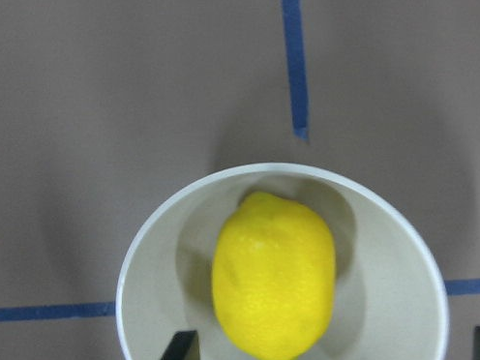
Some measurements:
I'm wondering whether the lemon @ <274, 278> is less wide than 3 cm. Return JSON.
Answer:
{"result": false}
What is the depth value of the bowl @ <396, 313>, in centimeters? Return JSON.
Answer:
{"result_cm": 23.7}
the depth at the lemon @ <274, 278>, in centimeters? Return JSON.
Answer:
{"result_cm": 20.8}
